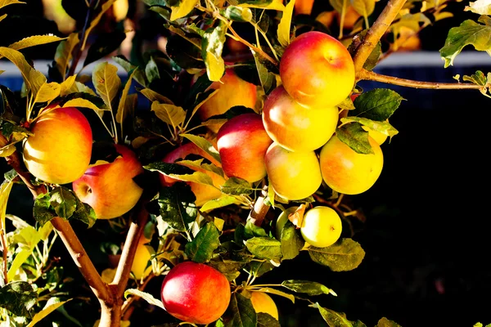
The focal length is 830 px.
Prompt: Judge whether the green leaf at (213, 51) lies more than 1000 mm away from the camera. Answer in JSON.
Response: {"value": false}

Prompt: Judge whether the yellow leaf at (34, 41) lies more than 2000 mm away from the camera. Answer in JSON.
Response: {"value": false}

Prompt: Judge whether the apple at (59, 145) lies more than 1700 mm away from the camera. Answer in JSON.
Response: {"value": false}

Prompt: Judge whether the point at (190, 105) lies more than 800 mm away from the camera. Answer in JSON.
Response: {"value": true}

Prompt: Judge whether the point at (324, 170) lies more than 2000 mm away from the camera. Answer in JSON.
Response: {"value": false}

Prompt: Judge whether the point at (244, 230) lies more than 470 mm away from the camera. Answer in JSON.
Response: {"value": true}

